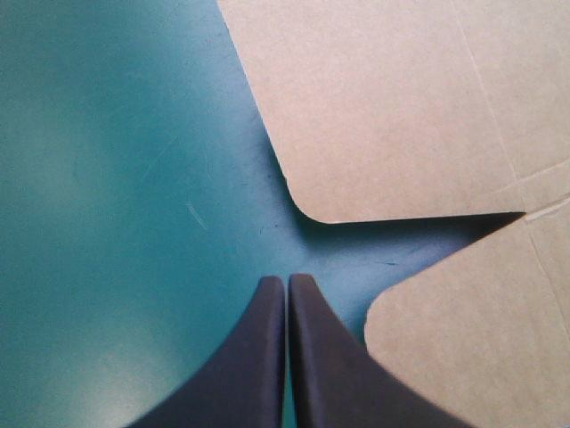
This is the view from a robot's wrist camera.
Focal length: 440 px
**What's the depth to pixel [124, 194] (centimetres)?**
Somewhere near 24.5 cm.

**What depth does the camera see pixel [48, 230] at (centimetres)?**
It's about 24.1 cm away.

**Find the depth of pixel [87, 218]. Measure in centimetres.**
Roughly 24.2 cm.

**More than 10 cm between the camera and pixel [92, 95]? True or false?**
true

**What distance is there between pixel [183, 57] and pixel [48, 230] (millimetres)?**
~125 mm

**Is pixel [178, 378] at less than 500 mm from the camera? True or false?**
true

